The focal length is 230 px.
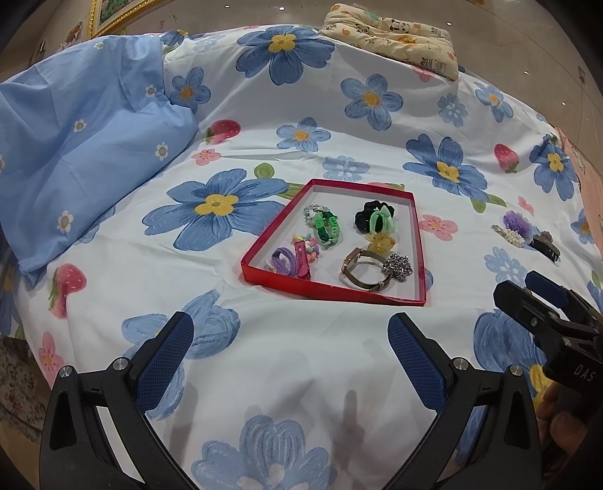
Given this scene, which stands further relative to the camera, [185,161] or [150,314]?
[185,161]

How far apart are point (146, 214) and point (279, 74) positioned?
1.635 feet

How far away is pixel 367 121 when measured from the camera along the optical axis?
0.545 m

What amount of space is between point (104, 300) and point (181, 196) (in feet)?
0.922

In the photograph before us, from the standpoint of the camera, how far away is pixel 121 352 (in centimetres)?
16.3

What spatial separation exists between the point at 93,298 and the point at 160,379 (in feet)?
0.822

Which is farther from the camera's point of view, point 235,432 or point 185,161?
point 185,161

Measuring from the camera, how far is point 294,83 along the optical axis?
52.1 centimetres

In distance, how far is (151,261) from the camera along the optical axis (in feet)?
0.954

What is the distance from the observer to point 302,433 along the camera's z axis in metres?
0.117

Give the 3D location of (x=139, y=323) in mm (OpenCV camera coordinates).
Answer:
(-157, 79, 196)

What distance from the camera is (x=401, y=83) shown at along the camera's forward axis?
48.0 centimetres

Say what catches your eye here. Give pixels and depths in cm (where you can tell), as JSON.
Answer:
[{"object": "silver chain", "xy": [397, 267]}, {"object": "shallow red tray", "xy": [420, 264], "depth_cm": 25.6}, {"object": "watch", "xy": [361, 273], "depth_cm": 28.0}, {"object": "blue pillow", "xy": [75, 150]}]

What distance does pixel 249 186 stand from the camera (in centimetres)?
46.6

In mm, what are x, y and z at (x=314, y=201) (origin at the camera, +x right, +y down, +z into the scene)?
(45, -90, 438)

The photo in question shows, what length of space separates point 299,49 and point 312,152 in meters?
0.312

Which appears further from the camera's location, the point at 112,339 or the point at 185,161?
the point at 185,161

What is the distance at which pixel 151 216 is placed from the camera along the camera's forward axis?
38.7 cm
